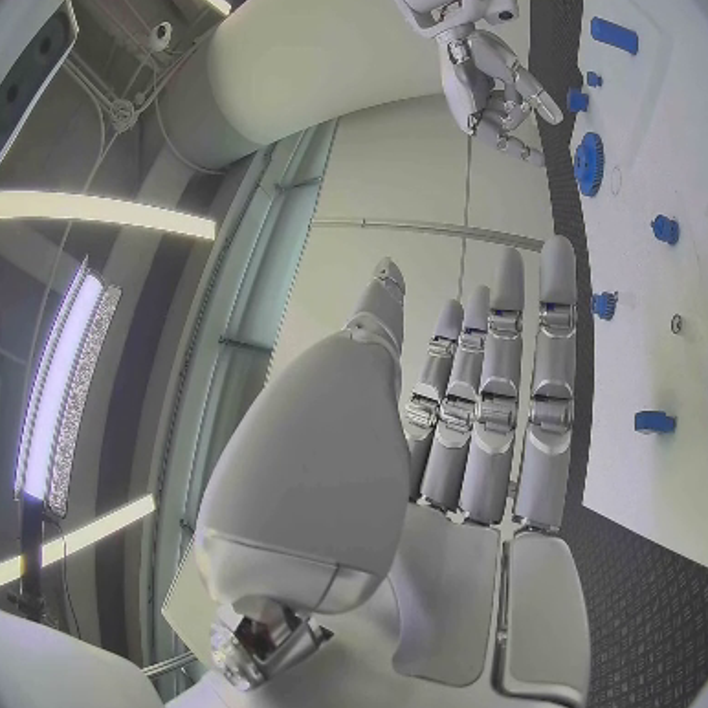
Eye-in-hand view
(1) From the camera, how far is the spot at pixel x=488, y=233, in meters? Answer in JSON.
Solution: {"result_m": 0.95}
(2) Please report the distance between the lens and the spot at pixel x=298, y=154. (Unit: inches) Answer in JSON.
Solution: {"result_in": 83}
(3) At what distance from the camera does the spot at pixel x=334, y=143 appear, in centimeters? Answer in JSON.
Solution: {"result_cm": 139}
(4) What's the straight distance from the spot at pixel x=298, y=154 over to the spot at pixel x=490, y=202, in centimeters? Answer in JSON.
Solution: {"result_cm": 194}
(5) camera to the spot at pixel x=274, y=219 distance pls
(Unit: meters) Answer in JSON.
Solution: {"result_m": 2.05}
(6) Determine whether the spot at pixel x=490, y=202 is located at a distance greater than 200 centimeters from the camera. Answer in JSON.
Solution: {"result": false}
